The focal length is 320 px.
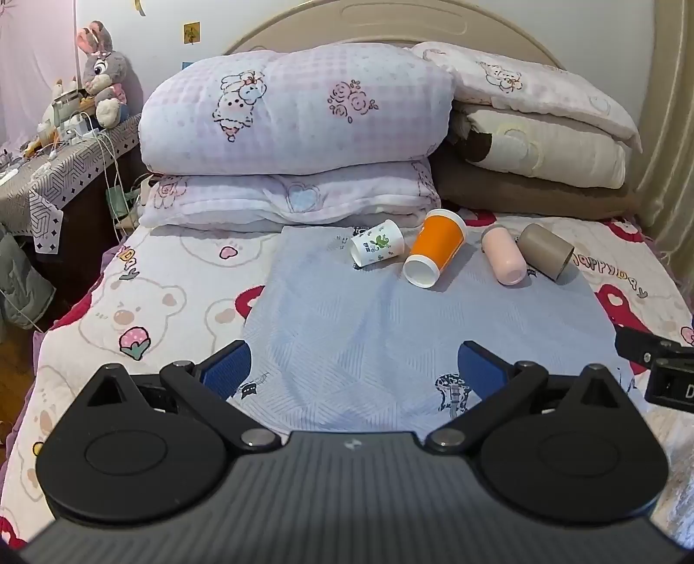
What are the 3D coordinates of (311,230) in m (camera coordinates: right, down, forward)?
(-0.077, -0.080, 0.634)

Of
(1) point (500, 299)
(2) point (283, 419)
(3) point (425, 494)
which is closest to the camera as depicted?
(3) point (425, 494)

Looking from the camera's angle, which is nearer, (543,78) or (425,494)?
(425,494)

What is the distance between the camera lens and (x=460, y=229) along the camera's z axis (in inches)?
21.51

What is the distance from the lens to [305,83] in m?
0.49

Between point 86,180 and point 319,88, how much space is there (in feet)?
3.18

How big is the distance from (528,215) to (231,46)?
1051 millimetres

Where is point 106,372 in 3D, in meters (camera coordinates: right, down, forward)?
(-0.075, 0.031, 0.076)

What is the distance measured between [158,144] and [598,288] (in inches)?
37.05

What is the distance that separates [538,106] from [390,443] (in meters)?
0.77

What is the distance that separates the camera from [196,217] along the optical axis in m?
0.60

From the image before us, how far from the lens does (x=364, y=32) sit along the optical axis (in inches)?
31.88

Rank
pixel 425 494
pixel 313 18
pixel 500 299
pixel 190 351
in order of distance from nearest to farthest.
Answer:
pixel 425 494 < pixel 190 351 < pixel 500 299 < pixel 313 18

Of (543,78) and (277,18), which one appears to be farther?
(277,18)

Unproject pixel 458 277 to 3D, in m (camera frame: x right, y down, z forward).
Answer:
(0.189, 0.011, 0.544)

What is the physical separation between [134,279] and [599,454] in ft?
2.29

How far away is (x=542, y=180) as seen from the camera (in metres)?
0.68

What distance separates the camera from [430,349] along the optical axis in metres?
0.44

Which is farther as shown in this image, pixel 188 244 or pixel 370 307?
pixel 188 244

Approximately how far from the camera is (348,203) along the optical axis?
0.61 m

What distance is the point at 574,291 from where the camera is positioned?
19.86 inches

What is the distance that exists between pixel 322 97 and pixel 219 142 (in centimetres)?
20.1

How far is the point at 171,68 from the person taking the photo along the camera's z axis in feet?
3.13
